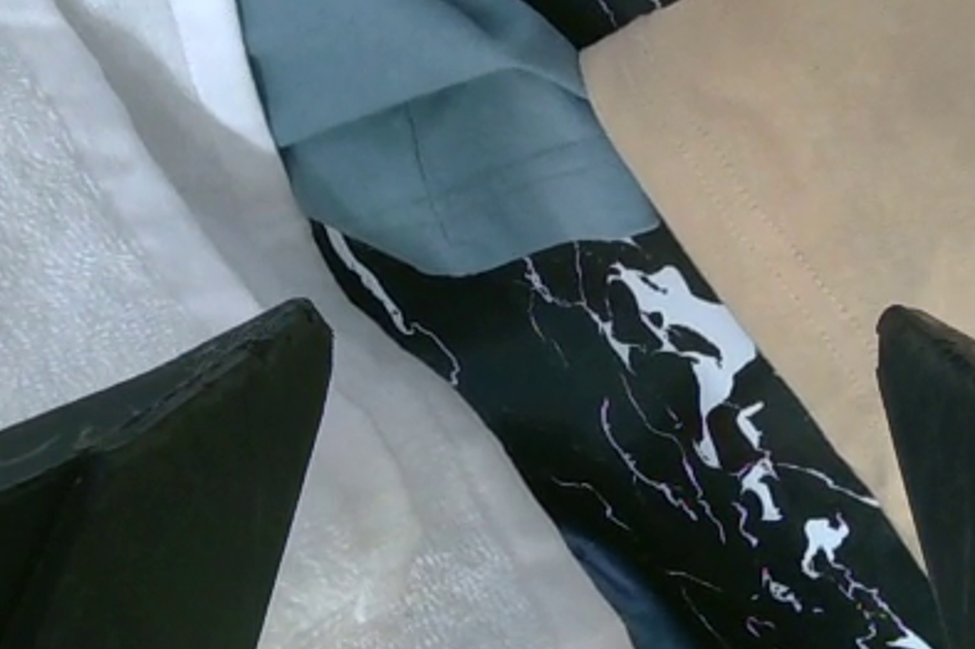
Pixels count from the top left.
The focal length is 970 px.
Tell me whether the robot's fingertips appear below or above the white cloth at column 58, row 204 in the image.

In the image, the robot's fingertips are below the white cloth at column 58, row 204.

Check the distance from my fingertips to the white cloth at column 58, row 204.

127 millimetres, roughly.

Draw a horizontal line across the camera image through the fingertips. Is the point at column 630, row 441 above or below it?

In the camera image, the point at column 630, row 441 is below the fingertips.

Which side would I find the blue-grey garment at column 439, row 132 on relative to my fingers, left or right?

From what I can see, left.

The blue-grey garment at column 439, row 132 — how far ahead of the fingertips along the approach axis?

82 millimetres.

